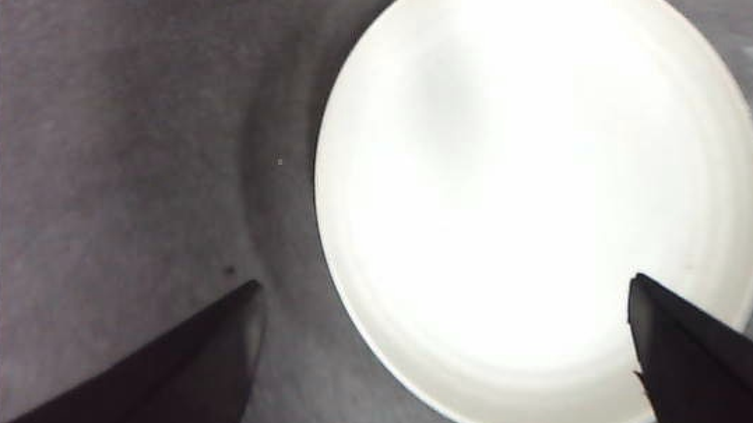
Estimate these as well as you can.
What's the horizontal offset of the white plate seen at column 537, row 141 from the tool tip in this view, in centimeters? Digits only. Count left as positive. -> -4.0
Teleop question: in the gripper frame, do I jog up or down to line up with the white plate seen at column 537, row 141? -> down
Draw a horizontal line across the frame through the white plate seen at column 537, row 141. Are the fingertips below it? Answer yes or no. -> yes
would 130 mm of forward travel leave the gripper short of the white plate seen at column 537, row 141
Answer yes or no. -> yes
